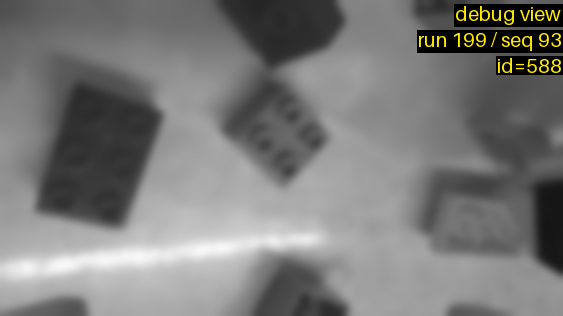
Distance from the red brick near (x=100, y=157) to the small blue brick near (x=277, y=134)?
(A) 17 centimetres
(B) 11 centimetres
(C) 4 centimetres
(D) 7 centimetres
(D)
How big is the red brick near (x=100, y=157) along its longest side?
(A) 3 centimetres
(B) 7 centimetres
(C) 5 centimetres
(C)
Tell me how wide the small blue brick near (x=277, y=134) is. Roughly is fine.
4 centimetres
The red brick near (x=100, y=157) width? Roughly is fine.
3 centimetres
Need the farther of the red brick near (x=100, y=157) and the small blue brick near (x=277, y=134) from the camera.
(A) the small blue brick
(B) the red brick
(A)
